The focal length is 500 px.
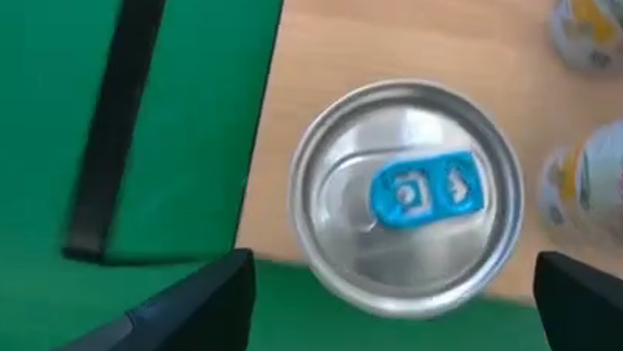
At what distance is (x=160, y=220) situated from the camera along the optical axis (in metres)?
0.299

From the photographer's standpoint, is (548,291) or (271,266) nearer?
(548,291)

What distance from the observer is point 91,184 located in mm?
119

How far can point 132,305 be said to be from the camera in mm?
293

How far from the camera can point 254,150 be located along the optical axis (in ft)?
0.841

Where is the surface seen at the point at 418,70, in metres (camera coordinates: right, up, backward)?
(0.055, 0.054, -0.254)

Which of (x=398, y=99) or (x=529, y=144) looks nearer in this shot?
(x=398, y=99)

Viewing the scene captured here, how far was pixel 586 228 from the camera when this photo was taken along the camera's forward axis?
0.191 meters

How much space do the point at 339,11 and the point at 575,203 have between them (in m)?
0.150

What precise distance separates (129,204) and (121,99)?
0.640 feet

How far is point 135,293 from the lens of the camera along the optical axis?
0.966 feet

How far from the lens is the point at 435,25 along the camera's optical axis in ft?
0.844

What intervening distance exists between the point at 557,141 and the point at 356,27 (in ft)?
0.387

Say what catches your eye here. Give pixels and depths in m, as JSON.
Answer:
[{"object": "shelf", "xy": [377, 8], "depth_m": 0.261}, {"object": "blue can", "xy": [407, 198], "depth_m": 0.196}]

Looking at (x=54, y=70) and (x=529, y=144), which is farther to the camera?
(x=54, y=70)

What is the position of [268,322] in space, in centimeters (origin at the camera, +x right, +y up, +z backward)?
(-2.4, -8.4, -28.6)

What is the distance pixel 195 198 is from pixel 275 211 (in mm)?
71

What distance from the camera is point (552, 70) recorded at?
0.249 meters
